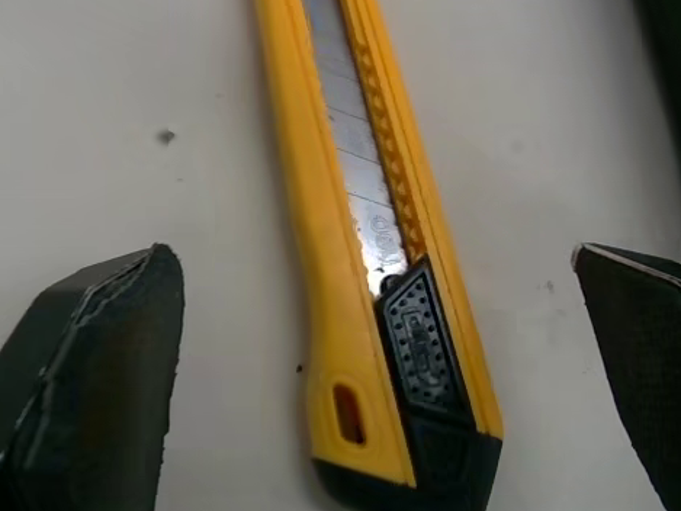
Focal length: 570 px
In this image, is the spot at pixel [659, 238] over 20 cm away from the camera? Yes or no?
no
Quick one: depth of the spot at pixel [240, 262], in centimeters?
I'd estimate 11.7 cm.
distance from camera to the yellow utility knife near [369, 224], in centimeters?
11.7 cm, roughly.
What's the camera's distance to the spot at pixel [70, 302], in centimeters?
Depth: 6.7 cm.
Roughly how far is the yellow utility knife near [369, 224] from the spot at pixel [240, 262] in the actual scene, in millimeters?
Somewhere around 27 mm.
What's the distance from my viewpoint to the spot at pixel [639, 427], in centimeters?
It's about 8.0 cm away.
